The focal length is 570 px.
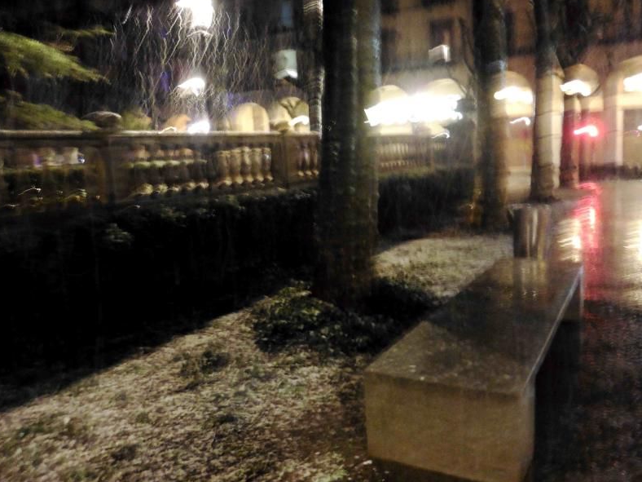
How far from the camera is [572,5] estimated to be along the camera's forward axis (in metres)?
16.5

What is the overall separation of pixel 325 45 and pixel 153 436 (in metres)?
3.95

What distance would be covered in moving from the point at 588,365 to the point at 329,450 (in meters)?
2.22

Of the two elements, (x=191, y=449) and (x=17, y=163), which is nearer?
(x=191, y=449)

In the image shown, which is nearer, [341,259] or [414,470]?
[414,470]

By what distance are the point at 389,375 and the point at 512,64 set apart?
29.5 m

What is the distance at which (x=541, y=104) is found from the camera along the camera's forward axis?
569 inches

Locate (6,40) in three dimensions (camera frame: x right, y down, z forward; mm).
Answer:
(-4008, -2553, 7346)

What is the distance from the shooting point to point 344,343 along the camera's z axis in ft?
16.7

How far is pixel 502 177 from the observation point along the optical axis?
10.6 meters

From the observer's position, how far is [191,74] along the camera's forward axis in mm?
24205

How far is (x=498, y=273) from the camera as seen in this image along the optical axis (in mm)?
5333

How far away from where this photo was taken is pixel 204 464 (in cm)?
333

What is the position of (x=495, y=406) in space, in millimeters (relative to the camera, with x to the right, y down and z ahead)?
(836, 790, 2736)

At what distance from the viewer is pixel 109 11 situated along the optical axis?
11.8 metres

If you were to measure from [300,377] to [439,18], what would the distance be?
30.1 metres

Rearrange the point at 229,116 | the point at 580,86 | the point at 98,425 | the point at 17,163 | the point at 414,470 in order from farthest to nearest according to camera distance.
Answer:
1. the point at 229,116
2. the point at 580,86
3. the point at 17,163
4. the point at 98,425
5. the point at 414,470

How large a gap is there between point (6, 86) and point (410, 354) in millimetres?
9157

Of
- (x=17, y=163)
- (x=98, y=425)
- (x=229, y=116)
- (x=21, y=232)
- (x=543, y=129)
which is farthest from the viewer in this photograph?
(x=229, y=116)

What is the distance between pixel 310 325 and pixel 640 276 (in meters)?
4.41

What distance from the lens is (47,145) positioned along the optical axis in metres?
5.67

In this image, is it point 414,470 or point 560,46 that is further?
point 560,46

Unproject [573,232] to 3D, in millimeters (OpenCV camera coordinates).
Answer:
(4663, -151, 10512)
